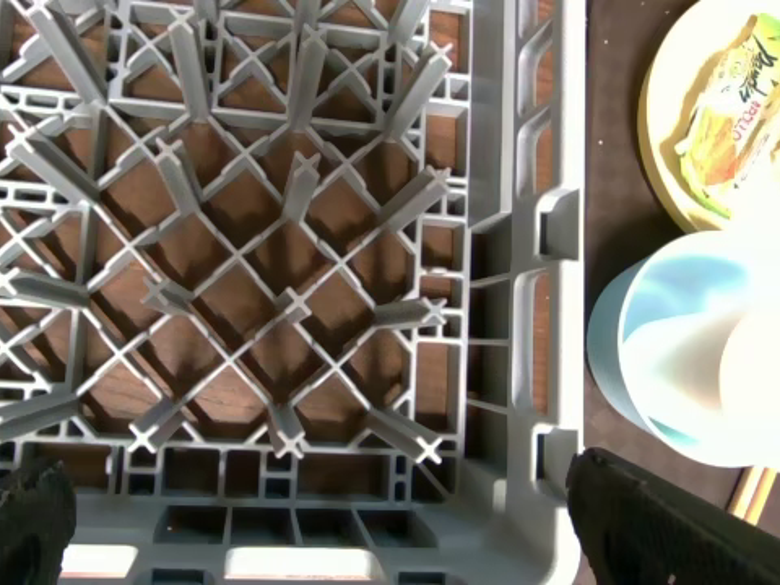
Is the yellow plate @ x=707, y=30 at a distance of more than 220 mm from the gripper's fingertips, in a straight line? Yes.
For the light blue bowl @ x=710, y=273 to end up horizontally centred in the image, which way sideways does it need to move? left
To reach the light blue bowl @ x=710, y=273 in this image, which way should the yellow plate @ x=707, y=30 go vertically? down
